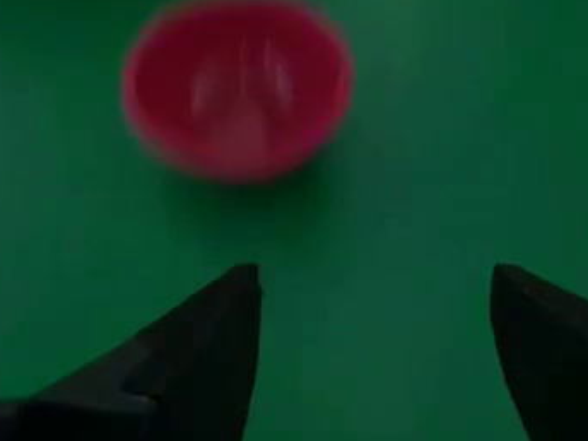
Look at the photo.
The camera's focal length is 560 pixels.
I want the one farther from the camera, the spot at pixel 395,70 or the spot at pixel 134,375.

spot at pixel 395,70

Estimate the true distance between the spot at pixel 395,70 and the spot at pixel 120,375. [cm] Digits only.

33.1

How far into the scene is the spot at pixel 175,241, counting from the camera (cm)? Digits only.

30.8

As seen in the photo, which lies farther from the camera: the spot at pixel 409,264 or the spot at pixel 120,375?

spot at pixel 409,264

